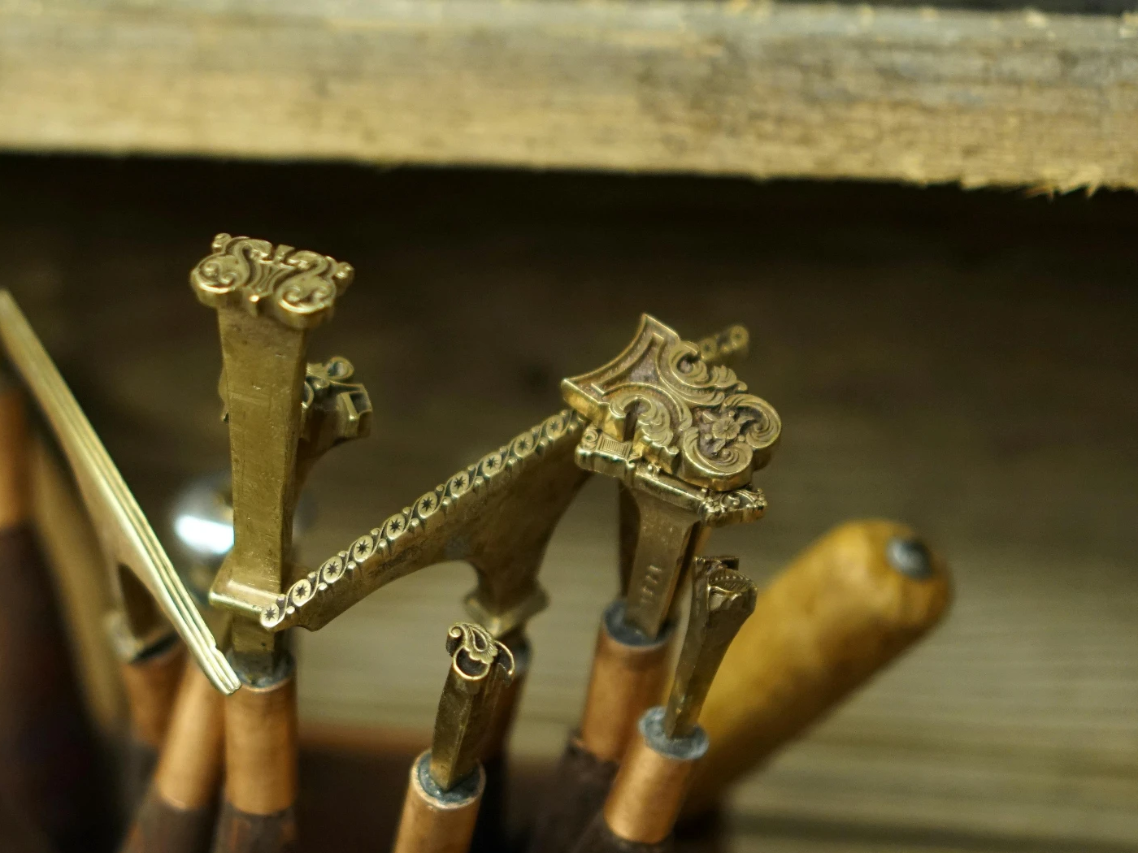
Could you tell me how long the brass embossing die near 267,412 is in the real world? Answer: 6.4 centimetres or so.
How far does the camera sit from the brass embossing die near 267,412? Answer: Depth: 31.1 centimetres.
